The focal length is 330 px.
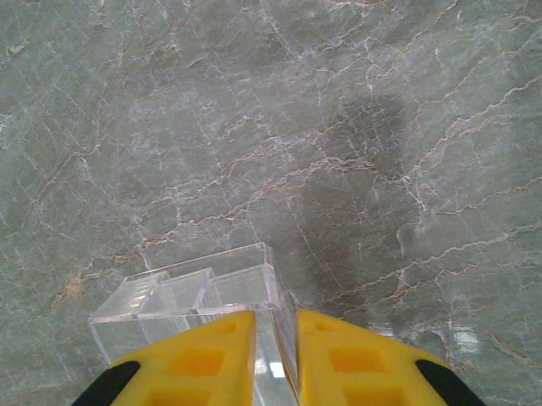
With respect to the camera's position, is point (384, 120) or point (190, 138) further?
point (190, 138)

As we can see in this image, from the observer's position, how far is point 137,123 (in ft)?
0.558

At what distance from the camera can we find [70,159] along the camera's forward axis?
18.6 centimetres

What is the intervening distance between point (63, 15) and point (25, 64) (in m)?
0.037

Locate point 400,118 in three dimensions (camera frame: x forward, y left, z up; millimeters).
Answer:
(138, -53, 34)

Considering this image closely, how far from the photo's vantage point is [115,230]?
190 mm

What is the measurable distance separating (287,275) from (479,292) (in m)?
0.088

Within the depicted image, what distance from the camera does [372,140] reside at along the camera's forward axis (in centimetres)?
14.3

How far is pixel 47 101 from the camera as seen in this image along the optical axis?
7.14 inches

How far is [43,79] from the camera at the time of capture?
0.586 ft

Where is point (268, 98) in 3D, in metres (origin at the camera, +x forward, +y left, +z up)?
(0.150, 0.003, 0.046)

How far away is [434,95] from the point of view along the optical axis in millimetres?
133

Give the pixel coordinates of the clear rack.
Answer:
(190, 292)

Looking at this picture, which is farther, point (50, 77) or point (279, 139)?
point (50, 77)

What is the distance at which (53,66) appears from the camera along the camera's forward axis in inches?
6.90

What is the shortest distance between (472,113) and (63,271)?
0.239 meters

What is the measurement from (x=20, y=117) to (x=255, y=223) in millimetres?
151
